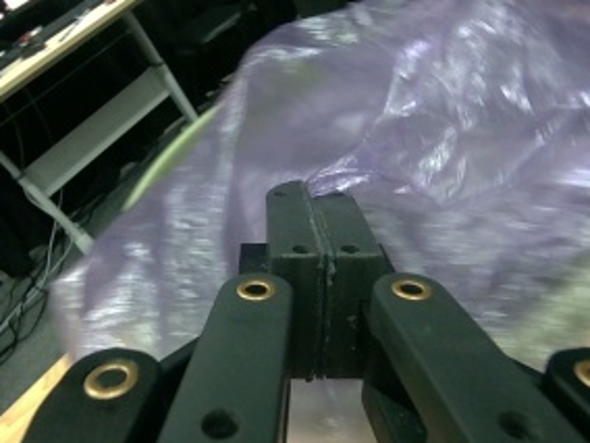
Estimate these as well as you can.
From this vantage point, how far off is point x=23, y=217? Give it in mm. Estimated at 1878 mm.
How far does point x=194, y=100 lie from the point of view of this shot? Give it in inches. Approximately 89.2 in.
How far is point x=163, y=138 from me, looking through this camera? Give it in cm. 226.7 cm or so.
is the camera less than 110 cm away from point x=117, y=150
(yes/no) No
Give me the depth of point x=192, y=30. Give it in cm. I'd estimate 196.0 cm.
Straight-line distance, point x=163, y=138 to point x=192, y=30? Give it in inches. Best guess: 22.3 in.
